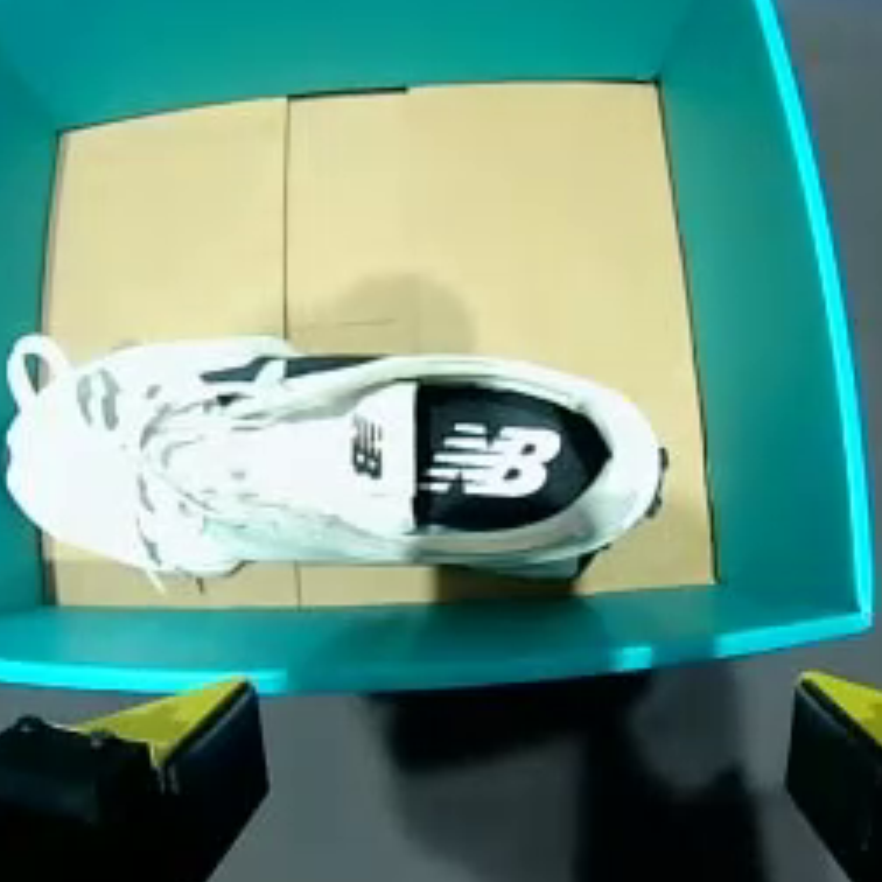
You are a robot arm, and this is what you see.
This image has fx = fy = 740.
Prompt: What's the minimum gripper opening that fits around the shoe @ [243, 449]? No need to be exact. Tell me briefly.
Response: Side to side, the width of the shoe @ [243, 449] is about 74 millimeters.

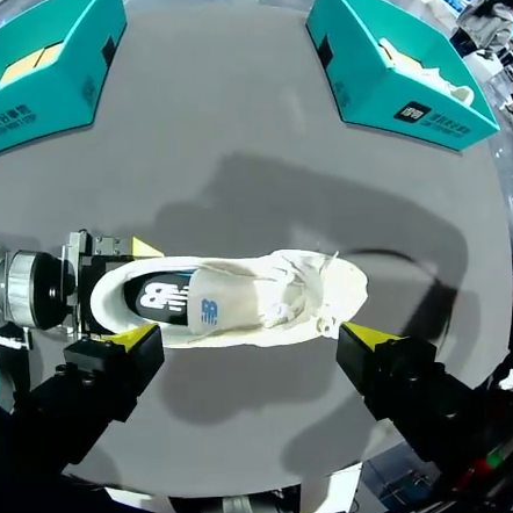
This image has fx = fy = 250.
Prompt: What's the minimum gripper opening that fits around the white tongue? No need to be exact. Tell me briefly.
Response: Side to side, the width of the white tongue is about 47 millimeters.

